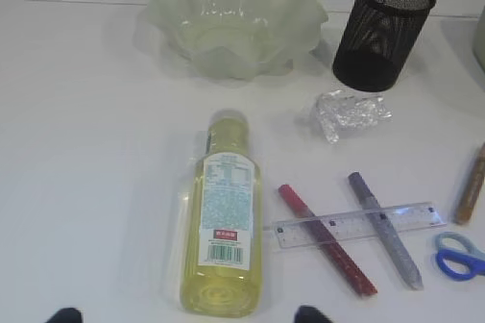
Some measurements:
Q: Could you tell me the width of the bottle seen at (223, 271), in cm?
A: 5.7cm.
